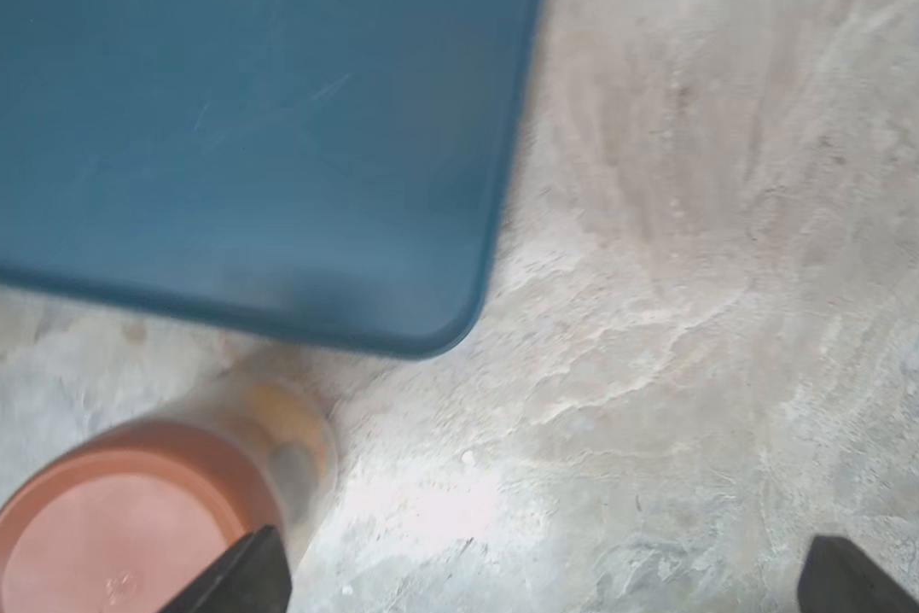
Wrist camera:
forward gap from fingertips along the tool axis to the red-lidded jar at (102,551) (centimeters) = 4.8
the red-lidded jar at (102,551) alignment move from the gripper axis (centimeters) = left by 12.9; down by 6.5
